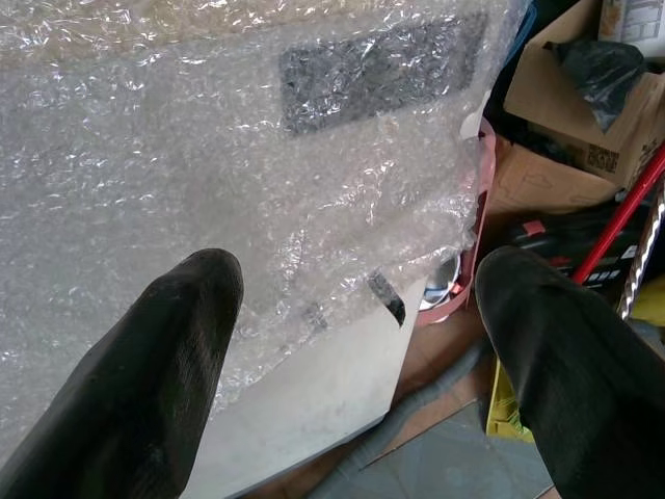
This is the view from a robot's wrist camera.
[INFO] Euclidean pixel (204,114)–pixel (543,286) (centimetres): 17.4
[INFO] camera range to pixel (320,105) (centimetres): 23.4
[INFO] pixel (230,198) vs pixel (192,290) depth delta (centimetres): 15.8
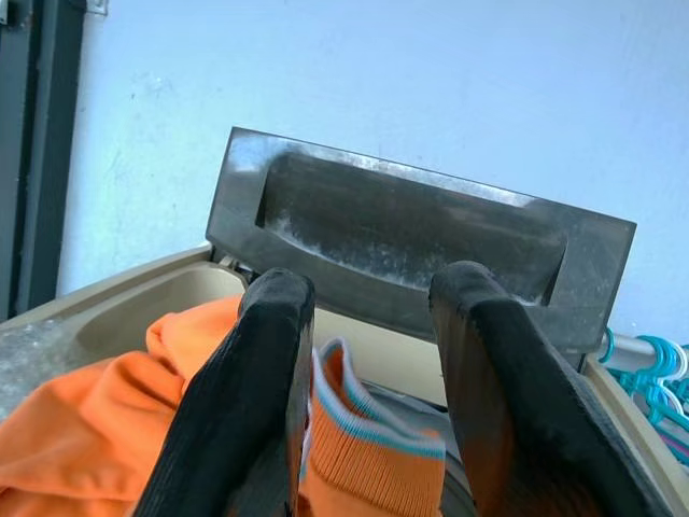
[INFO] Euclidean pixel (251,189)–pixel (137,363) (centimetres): 30.0
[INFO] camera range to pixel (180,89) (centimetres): 66.9
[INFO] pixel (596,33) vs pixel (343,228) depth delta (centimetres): 8.9
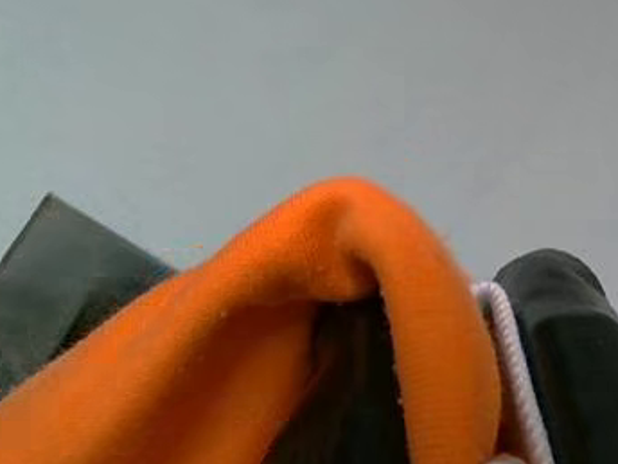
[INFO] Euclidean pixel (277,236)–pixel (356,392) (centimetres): 2.0
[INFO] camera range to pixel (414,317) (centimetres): 6.5
